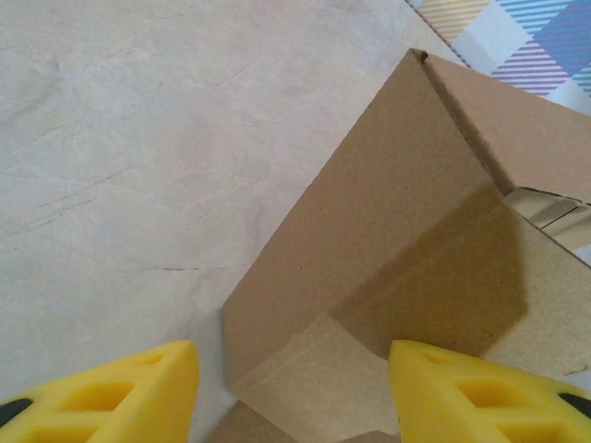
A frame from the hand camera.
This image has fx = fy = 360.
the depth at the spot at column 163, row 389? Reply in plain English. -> From the viewpoint of this photo, the spot at column 163, row 389 is 71mm away.
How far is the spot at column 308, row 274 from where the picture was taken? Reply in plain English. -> The spot at column 308, row 274 sits 108mm from the camera.
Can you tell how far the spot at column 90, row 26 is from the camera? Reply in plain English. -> The camera depth at the spot at column 90, row 26 is 228mm.
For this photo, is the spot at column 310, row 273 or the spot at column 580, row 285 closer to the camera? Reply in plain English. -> The spot at column 310, row 273 and the spot at column 580, row 285 differ in depth, and the closer of them is the spot at column 580, row 285.
